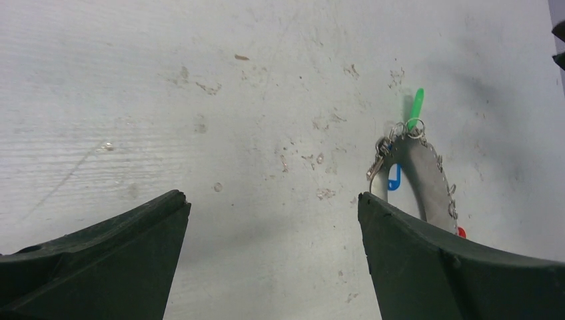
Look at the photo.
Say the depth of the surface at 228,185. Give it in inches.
roughly 9 inches

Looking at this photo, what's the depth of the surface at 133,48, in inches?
roughly 8 inches

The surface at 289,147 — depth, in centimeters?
roughly 25 centimeters

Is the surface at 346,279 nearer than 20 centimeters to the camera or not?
nope

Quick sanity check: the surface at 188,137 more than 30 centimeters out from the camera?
nope

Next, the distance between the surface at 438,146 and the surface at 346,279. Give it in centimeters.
roughly 21 centimeters

